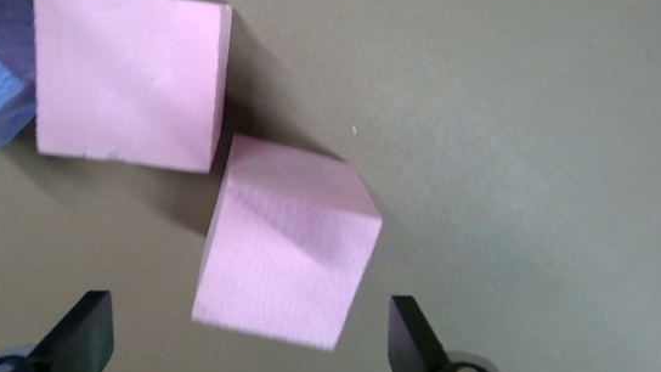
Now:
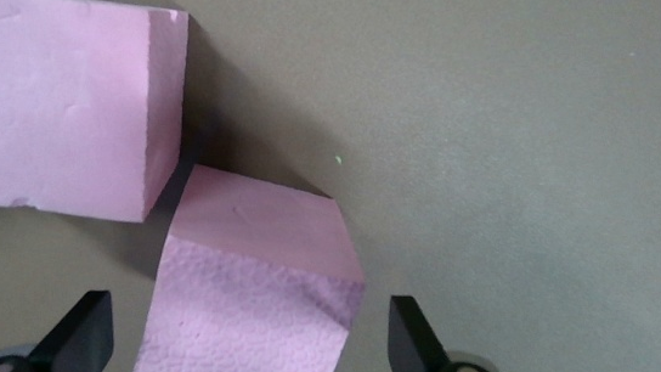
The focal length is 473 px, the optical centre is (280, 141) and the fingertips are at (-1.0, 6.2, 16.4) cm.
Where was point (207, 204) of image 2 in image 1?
[252, 161]
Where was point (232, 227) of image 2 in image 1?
[275, 178]
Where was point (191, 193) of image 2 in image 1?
[239, 153]
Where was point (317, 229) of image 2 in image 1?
[340, 182]
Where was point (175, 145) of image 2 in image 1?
[221, 116]
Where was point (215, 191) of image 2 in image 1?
[256, 152]
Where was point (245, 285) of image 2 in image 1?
[288, 220]
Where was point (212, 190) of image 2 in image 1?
[253, 151]
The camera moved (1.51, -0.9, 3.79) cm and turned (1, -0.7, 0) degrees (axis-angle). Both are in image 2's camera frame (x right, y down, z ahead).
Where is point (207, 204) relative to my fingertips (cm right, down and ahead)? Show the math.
Match in image 1: (252, 161)
Lens distortion: small
Without the rotation = (252, 161) rotated by (-1, 0.7, 0) degrees = (258, 169)
Disparity in x = 258 − 207 = 51 px
Pixels from centre = 258 − 280 = -22 px
Depth = (focal length × move right − pixels from centre × move ahead) / disparity = (473 × 1.51 − (-22) × 3.79) / 51 = (714.23 − (-83.38)) / 51 = 797.61 / 51 = 15.6 cm
Right of the camera = (x − centre x) × depth / focal length = (207 − 280) × 15.6 / 473 = -2.4 cm
Down from the camera = (y − centre y) × depth / focal length = (204 − 141) × 15.6 / 473 = 2.1 cm
From the fingertips = (right, down, depth) − fingertips = (-2.4, 2.1, 15.6) − (-1.0, 6.2, 16.4) = (-1.4, -4.1, -0.8) cm
Between the fingers? no
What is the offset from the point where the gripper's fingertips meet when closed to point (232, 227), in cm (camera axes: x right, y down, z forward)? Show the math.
Match in image 1: (275, 178)
Lens distortion: small
Without the rotation = (275, 178) rotated by (-1, 0.7, 0) degrees = (281, 186)
Disparity in x = 281 − 232 = 49 px
Pixels from centre = 281 − 280 = 1 px
Depth = (focal length × move right − pixels from centre × move ahead) / disparity = (473 × 1.51 − 1 × 3.79) / 49 = (714.23 − 3.79) / 49 = 710.44 / 49 = 14.5 cm
Right of the camera = (x − centre x) × depth / focal length = (232 − 280) × 14.5 / 473 = -1.5 cm
Down from the camera = (y − centre y) × depth / focal length = (227 − 141) × 14.5 / 473 = 2.6 cm
From the fingertips = (right, down, depth) − fingertips = (-1.5, 2.6, 14.5) − (-1.0, 6.2, 16.4) = (-0.5, -3.6, -1.9) cm
Between the fingers? no
